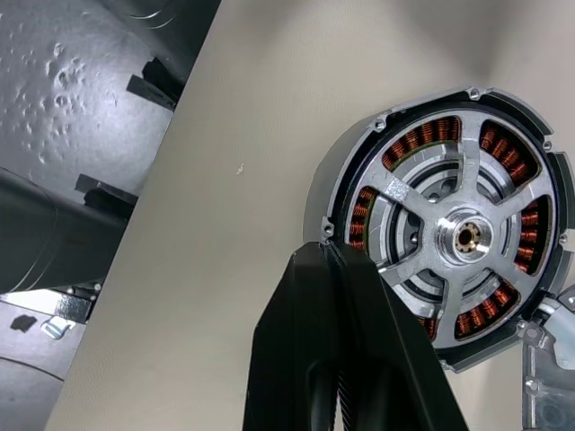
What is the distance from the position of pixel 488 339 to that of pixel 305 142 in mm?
99

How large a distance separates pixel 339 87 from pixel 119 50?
0.788 meters

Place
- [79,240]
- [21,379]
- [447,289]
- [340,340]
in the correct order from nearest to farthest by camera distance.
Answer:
1. [340,340]
2. [447,289]
3. [79,240]
4. [21,379]

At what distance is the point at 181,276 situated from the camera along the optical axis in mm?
138

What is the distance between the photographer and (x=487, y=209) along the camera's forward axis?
0.371ft

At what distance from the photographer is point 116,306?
13.4cm

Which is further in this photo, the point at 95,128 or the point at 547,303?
the point at 95,128

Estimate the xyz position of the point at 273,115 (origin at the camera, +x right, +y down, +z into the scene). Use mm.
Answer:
(-6, -40, 139)

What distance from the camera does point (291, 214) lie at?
0.141 meters

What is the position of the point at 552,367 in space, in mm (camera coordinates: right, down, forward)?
(86, 50, 115)

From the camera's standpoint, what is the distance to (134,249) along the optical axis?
13.4 centimetres

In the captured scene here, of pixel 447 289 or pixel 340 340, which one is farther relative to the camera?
pixel 447 289

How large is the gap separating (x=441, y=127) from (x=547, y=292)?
0.069m

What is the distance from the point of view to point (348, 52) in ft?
0.467

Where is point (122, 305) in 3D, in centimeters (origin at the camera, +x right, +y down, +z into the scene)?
(-6.4, 3.5, 13.5)

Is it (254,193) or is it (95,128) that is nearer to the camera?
(254,193)

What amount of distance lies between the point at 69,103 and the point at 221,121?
2.566 ft

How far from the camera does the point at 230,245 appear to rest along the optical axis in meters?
0.140

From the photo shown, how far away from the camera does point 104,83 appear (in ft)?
2.468

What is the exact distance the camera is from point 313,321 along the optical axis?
0.061 metres

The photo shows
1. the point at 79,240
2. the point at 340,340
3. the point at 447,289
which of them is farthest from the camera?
the point at 79,240

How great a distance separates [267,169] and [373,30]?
0.235 ft
